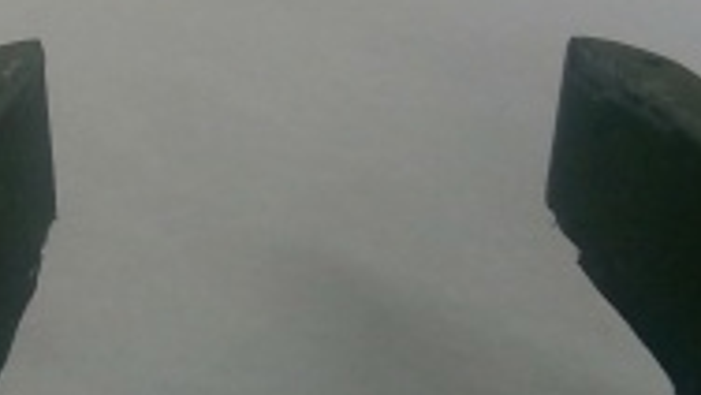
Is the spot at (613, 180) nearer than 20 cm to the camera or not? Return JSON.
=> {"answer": true}
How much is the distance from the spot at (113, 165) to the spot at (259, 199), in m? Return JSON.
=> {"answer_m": 0.028}
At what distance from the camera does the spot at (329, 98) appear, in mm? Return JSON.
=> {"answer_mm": 159}
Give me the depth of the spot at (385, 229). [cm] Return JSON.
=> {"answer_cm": 14.9}
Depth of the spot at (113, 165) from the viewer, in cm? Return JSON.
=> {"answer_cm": 14.8}
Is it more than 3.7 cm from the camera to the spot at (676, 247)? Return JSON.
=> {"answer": true}
